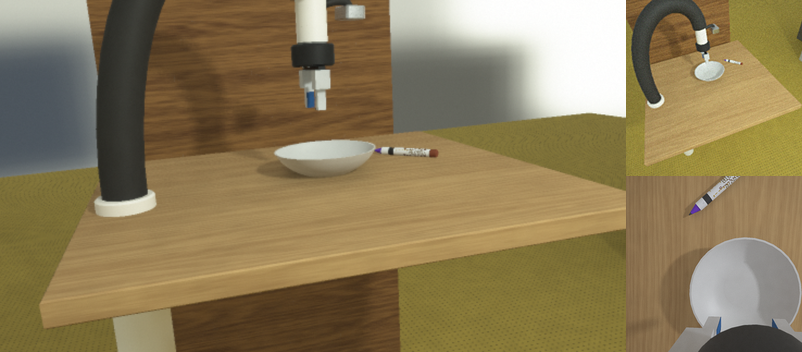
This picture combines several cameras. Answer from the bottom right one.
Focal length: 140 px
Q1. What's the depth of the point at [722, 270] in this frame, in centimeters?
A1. 25.8

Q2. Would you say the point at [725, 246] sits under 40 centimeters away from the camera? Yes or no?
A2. Yes.

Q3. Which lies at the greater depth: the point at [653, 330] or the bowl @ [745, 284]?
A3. point at [653, 330]

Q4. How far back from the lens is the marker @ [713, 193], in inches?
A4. 9.6

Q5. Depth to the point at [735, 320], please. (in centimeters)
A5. 25.5

